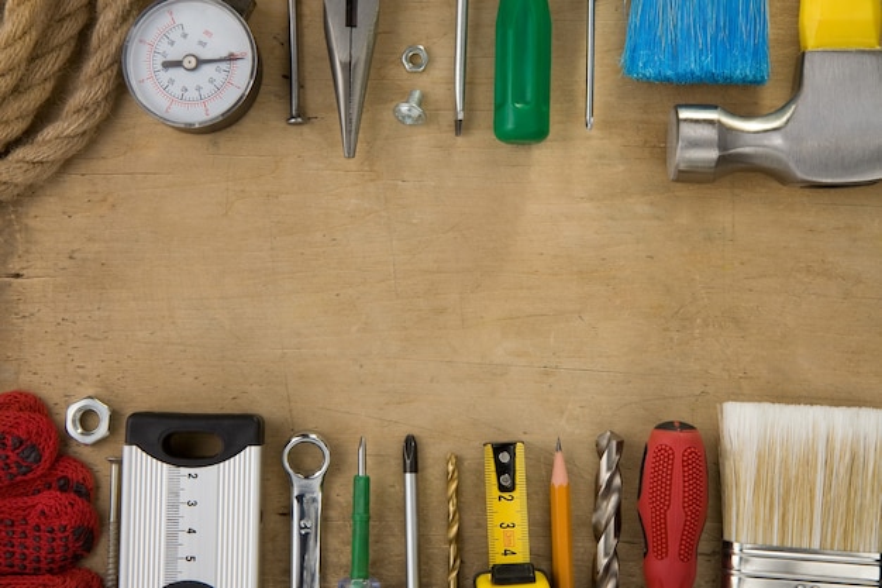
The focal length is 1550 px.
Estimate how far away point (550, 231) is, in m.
0.605
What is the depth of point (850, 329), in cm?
60.0
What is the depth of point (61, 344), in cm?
60.6
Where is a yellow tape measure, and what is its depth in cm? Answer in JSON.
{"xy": [506, 502], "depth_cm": 58.5}
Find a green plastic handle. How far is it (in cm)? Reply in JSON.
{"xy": [361, 528], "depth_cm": 58.3}
